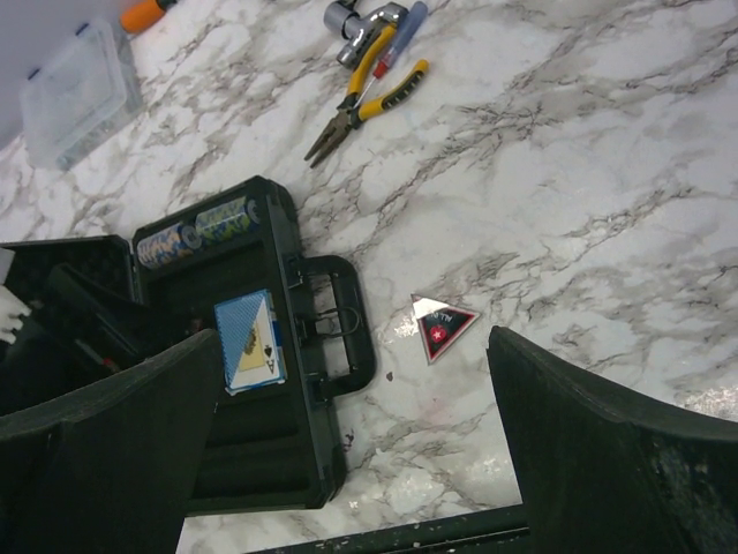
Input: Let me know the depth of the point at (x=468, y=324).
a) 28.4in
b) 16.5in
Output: b
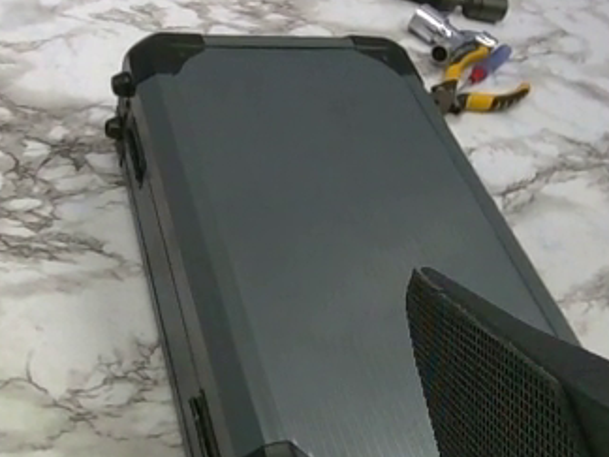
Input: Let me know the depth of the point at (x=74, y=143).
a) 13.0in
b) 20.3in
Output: b
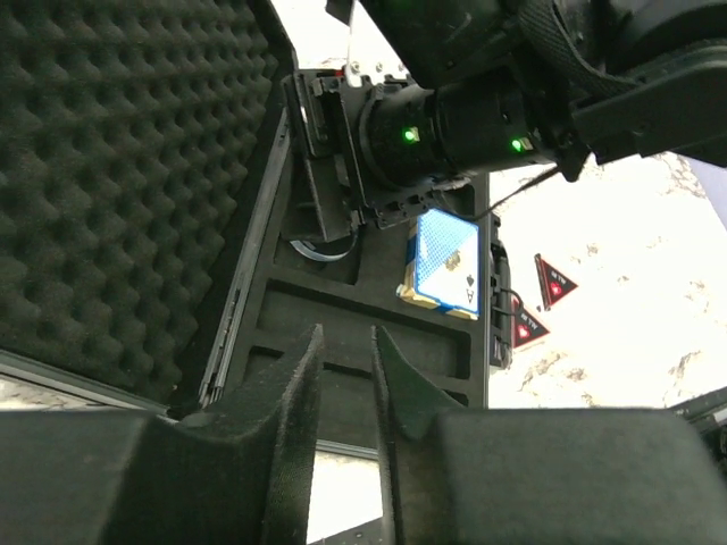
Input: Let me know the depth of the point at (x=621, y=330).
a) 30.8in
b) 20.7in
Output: b
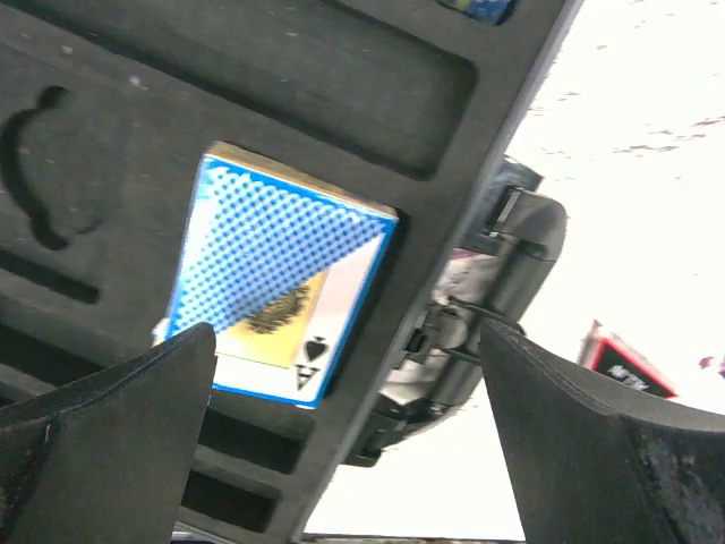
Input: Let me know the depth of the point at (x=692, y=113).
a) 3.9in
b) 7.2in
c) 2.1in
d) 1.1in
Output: b
